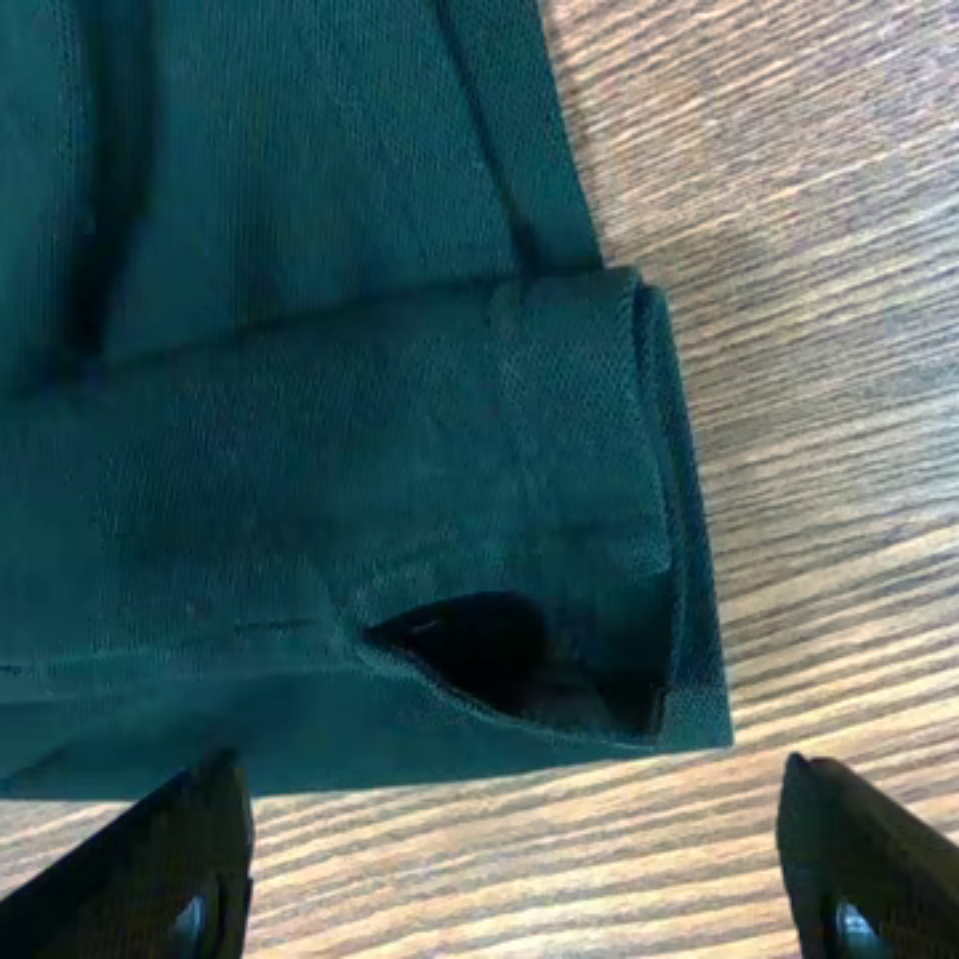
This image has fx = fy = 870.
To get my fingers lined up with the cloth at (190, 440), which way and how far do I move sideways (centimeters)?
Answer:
That's 5.8 cm left.
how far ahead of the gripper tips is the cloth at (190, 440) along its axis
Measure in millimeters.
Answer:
Roughly 61 mm.
